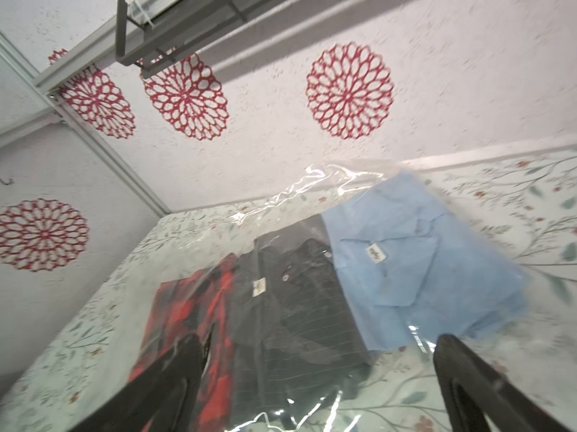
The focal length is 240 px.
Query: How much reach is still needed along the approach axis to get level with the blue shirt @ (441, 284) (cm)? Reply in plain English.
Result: I'd say 17.1cm.
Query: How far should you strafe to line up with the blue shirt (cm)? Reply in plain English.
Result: 15.1cm right.
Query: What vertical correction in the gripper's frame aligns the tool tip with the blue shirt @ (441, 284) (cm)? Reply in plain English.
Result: Go 12.3cm down.
